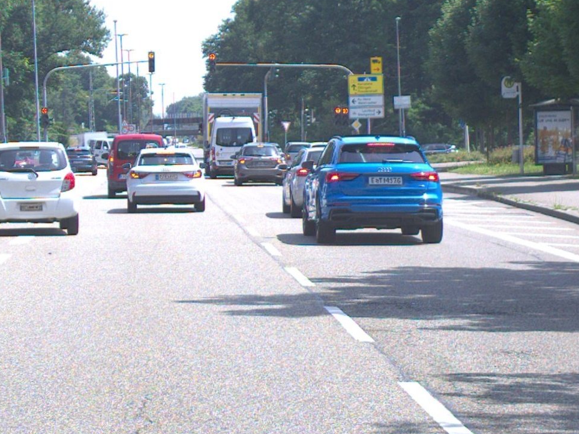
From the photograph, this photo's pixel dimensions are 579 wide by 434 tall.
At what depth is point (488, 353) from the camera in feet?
48.9

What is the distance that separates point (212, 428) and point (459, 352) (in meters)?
4.40

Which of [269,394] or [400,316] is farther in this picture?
[400,316]

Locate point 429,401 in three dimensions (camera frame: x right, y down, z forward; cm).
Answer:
(80, 106, 1190)

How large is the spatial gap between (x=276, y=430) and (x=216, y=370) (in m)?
2.93

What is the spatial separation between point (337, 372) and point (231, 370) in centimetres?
73

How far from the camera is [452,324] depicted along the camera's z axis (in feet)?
56.2

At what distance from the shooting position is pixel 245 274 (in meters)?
23.2

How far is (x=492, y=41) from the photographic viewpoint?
70.7m

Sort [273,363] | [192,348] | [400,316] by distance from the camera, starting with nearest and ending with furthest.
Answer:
[273,363] < [192,348] < [400,316]

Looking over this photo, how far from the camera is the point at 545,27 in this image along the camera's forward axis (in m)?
69.2

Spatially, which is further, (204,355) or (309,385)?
(204,355)

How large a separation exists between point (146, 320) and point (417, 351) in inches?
123

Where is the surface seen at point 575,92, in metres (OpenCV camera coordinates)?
(8.70, -3.78, 63.10)

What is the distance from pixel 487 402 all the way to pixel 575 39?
51314 mm

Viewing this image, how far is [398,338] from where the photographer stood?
15891mm

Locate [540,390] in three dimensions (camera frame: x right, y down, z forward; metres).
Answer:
(1.53, 1.05, 12.63)

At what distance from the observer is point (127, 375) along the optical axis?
13247 millimetres

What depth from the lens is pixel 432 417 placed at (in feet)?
37.0

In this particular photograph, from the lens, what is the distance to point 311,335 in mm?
16017

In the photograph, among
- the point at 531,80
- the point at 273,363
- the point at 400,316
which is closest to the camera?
the point at 273,363

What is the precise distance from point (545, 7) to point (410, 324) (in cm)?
5344

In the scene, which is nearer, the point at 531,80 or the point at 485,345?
the point at 485,345
